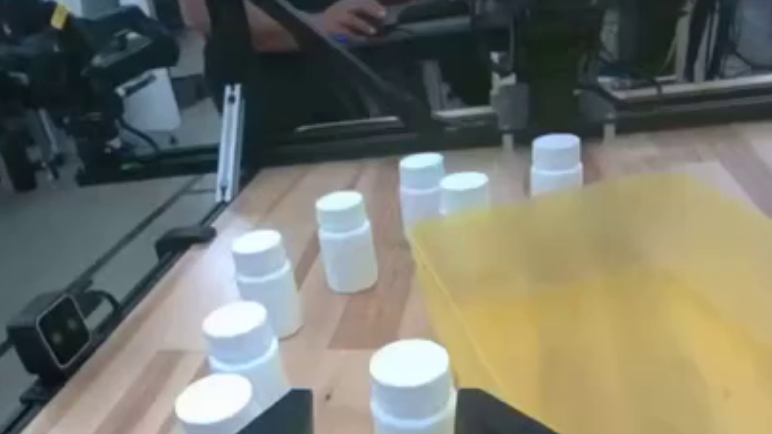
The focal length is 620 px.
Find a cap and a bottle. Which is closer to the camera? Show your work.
Cap: pixel (410, 362), depth ≈ 27.4 cm
Bottle: pixel (347, 242), depth ≈ 45.8 cm
Comparison: 27.4 < 45.8
Closer: cap
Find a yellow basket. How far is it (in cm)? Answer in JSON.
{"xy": [708, 347], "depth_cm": 35.1}
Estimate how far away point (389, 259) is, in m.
0.514
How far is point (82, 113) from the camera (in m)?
0.847
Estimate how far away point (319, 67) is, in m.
0.756
